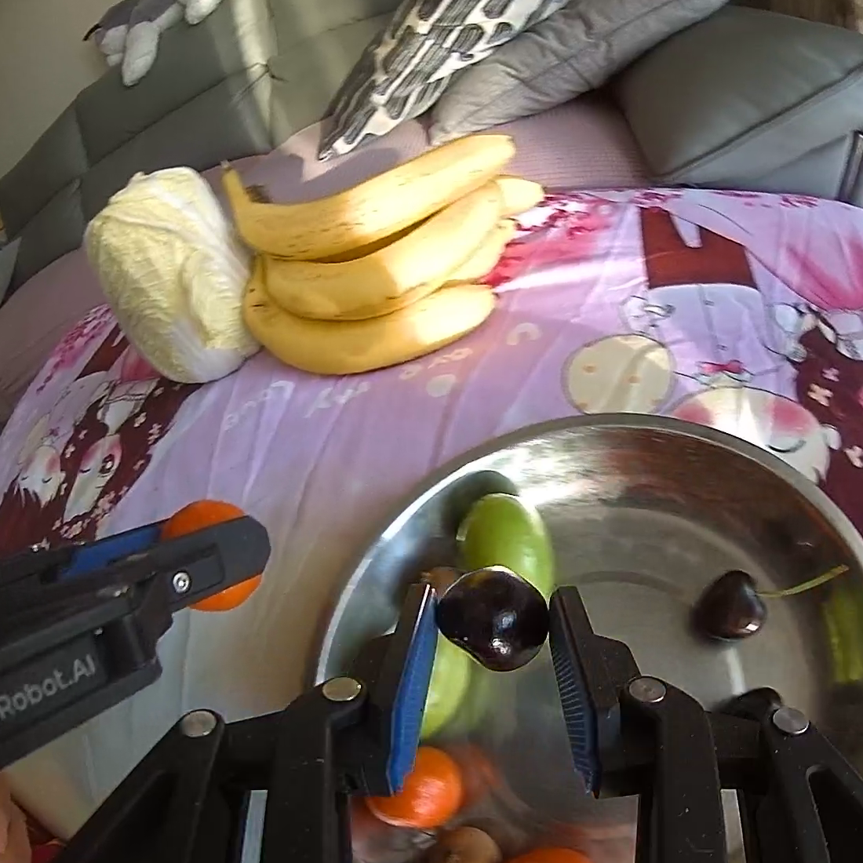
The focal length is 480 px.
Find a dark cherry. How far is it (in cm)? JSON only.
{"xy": [489, 613], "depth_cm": 11.4}
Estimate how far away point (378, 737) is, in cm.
6.9
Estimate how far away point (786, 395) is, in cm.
21.9
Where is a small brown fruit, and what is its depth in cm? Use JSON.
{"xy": [467, 854], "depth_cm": 13.3}
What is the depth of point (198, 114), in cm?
76.8
